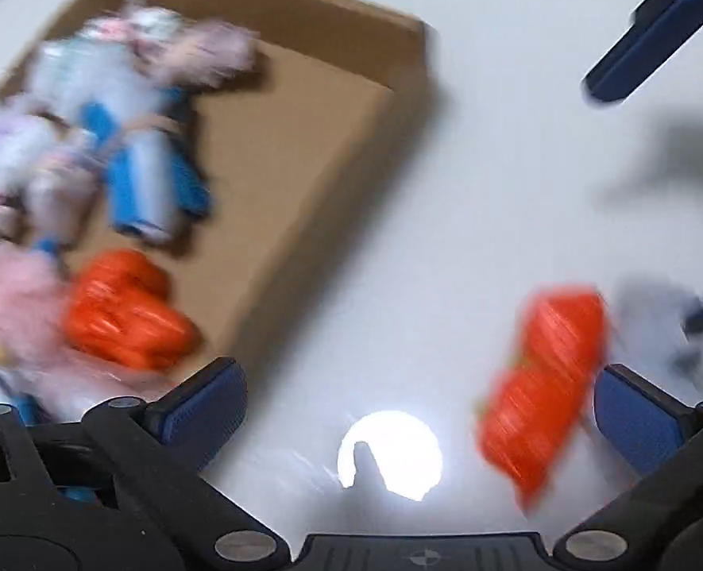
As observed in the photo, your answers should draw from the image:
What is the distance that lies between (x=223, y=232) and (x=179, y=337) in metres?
0.06

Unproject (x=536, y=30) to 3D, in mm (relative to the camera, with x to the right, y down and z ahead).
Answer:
(97, -137, 286)

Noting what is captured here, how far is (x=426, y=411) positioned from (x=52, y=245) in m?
0.20

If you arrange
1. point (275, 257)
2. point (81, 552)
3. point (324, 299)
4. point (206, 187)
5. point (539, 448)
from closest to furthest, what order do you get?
point (81, 552) → point (539, 448) → point (275, 257) → point (324, 299) → point (206, 187)

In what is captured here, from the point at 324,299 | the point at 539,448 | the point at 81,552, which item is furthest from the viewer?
the point at 324,299

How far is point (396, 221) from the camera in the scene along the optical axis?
10.26 inches

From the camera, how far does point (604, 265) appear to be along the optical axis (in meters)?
0.23

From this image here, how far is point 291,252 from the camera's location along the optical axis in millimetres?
234

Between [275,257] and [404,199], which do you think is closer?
[275,257]

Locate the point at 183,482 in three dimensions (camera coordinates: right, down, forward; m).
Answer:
(-0.025, 0.028, 0.080)

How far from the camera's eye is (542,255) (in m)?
0.24

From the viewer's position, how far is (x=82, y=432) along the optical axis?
9.6cm

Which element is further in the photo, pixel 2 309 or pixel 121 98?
pixel 121 98

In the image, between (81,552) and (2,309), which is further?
(2,309)

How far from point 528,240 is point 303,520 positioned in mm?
149

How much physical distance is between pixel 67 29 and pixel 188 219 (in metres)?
0.17

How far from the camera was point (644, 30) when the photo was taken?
5.78 inches

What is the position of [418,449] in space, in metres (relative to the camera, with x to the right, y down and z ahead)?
(0.025, 0.064, 0.223)

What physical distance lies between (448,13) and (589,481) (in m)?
0.25

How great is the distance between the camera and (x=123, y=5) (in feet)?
1.11

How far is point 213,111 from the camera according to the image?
0.997 feet

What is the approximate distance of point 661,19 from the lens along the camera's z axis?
0.464ft

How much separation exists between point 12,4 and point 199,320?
372 mm
